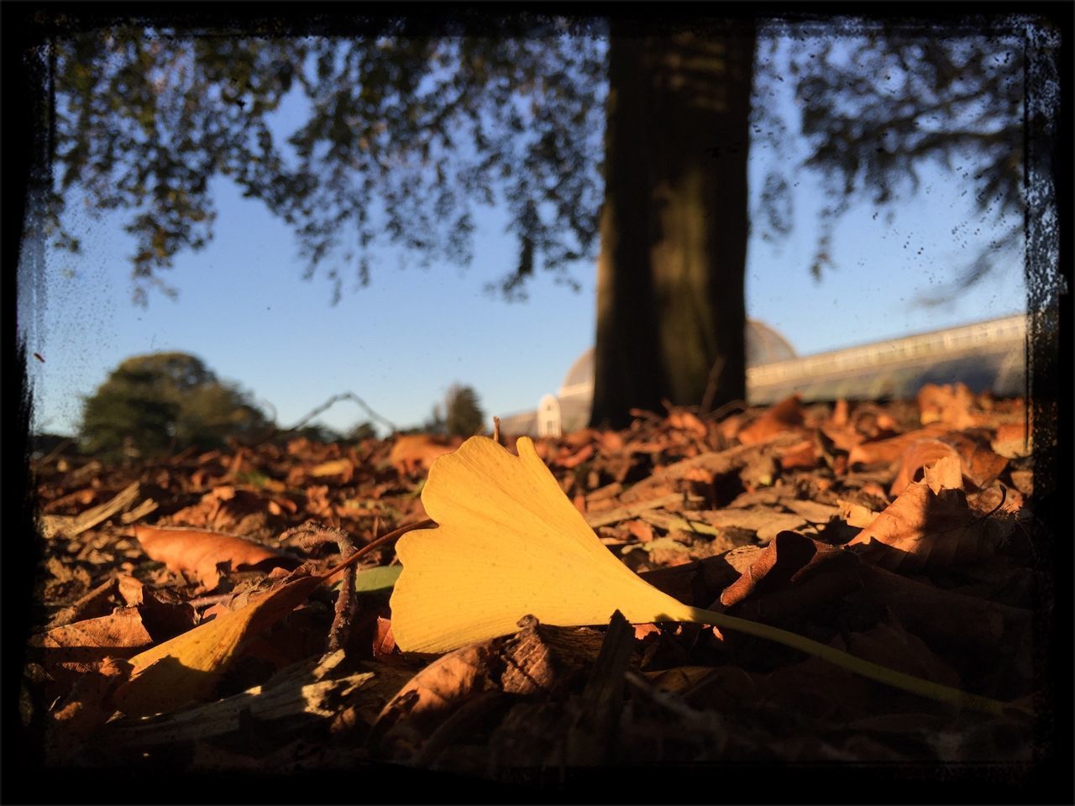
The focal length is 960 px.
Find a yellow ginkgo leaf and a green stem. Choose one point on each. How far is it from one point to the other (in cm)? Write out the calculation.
Yellow ginkgo leaf: at (545, 570), depth ≈ 16.4 cm
Green stem: at (858, 665), depth ≈ 15.4 cm
Gap across the image ≈ 5.2 cm
Depth gap = 16.4 − 15.4 = 1.0 cm
Total distance = √(gap across the image² + depth gap²) = √(5.2² + 1.0²) = 5.3 cm
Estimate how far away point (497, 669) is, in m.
0.16
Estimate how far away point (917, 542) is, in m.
0.18
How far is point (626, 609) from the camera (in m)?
0.16
